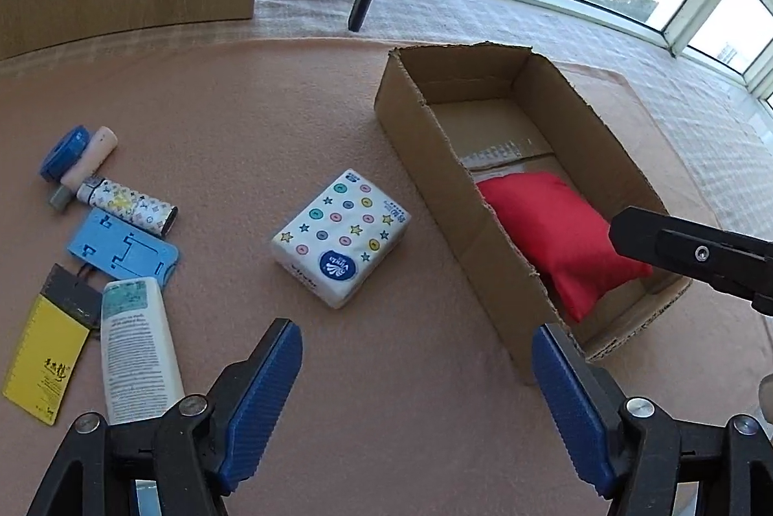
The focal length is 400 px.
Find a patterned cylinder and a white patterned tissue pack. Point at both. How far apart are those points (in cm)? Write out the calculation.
Patterned cylinder: at (154, 216), depth: about 21.7 cm
White patterned tissue pack: at (351, 224), depth: about 23.7 cm
Difference in the image plane: about 13.0 cm
Depth difference = 23.7 - 21.7 = 2.0 cm
Distance = sqrt(difference in the image plane^2 + depth difference^2) = sqrt(13.0^2 + 2.0^2) = 13.2 cm
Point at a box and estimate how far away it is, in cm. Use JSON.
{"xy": [463, 113], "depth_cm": 36.4}
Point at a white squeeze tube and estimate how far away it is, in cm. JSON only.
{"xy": [140, 362], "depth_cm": 15.7}
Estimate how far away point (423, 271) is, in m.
0.268
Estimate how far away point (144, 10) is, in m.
0.303
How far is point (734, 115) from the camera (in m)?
0.786
